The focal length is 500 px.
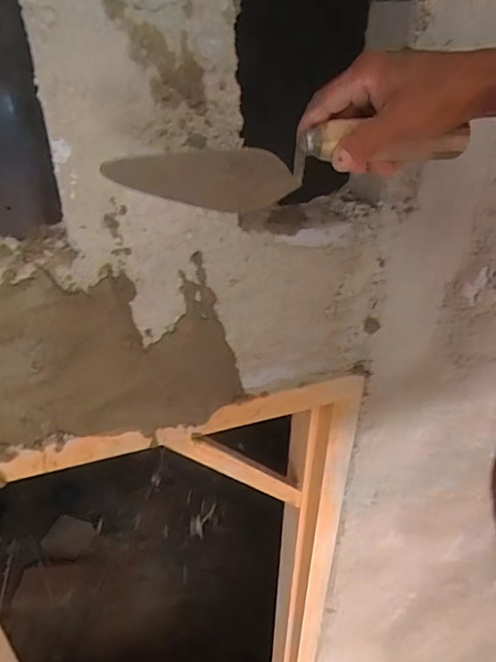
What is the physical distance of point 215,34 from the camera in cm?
40.7

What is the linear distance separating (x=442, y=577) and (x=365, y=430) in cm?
58.1

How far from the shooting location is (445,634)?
1.25 meters

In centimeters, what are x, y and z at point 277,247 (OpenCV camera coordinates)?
(3.1, -8.7, 52.4)

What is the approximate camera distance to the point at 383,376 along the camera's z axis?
26.42 inches

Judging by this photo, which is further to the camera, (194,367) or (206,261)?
(194,367)

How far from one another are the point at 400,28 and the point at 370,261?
0.23m

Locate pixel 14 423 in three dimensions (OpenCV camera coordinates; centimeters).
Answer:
(-24.0, 9.5, 51.7)

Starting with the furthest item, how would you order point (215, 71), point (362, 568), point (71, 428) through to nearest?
point (362, 568) > point (71, 428) > point (215, 71)

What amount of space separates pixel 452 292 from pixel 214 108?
0.38m

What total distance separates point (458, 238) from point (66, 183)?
1.414ft

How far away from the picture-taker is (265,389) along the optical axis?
24.57 inches

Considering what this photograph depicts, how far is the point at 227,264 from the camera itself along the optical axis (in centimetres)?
51.6

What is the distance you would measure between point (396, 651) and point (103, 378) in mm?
1121

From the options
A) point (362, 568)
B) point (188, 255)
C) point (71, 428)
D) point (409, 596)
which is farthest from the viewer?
point (409, 596)

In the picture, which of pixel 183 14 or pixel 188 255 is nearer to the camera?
pixel 183 14

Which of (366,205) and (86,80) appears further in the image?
(366,205)

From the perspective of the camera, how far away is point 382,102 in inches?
14.21

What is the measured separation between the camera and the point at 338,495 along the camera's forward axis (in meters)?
0.78

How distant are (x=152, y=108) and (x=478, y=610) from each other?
134.5cm

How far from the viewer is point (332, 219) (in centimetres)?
54.2

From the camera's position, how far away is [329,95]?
36.7 cm

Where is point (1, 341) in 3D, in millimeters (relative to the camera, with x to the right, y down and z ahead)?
(-229, 10, 466)
